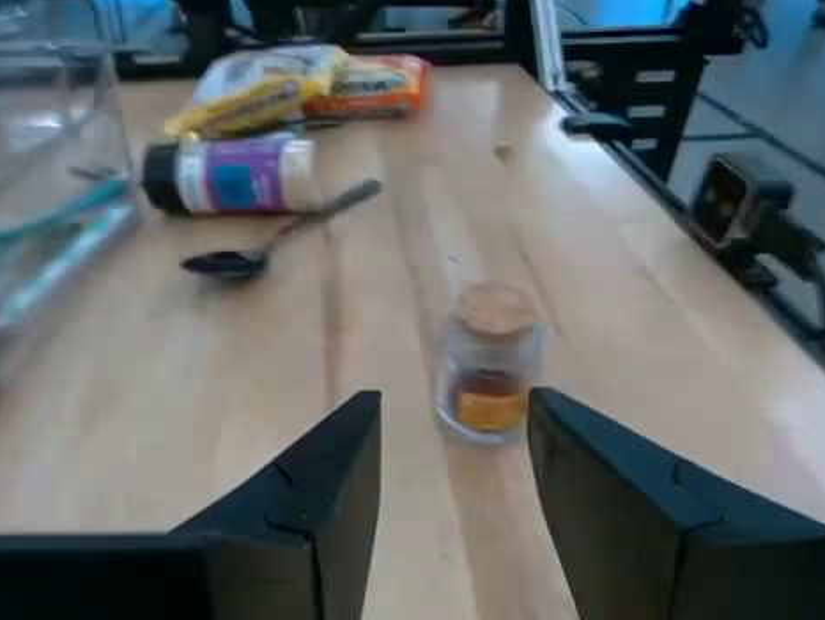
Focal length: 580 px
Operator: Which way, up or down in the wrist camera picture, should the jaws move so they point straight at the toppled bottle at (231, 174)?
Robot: up
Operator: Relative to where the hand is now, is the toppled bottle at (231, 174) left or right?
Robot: left
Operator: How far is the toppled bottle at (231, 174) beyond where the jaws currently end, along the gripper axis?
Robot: 27.3 centimeters
